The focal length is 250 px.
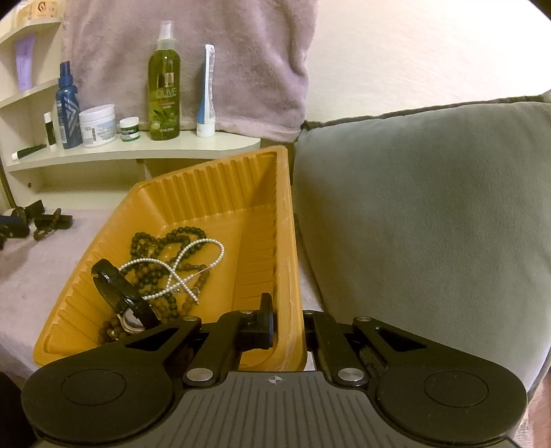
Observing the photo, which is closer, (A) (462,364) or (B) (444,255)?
(A) (462,364)

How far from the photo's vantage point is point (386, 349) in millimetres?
63

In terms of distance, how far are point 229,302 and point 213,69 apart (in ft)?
1.024

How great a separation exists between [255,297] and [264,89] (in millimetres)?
306

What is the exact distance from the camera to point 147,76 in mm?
308

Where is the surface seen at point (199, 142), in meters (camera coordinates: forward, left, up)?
(0.342, 0.104, 0.134)

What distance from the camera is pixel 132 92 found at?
12.61 inches

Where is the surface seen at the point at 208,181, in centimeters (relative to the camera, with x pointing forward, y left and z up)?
(31.2, 7.9, 6.7)

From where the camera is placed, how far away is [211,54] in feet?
0.940

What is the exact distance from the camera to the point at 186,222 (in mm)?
336

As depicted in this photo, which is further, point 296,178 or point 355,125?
point 296,178

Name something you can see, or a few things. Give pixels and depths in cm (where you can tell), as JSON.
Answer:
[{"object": "cream shelf", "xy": [137, 152], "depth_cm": 31.2}, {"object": "grey cushion", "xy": [420, 214], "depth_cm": 17.3}, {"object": "green spray bottle", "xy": [165, 86], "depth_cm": 29.1}, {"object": "white pearl strand", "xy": [222, 251]}, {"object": "orange tray", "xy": [213, 183], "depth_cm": 31.6}, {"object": "dark bead necklace", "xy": [161, 241]}]

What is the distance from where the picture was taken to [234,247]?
10.55 inches

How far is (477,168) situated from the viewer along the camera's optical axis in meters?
0.137

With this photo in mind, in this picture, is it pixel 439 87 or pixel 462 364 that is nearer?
pixel 462 364

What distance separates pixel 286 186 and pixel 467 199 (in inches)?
5.50

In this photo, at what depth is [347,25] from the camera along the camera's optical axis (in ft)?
1.014

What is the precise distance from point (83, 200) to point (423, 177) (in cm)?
51.7
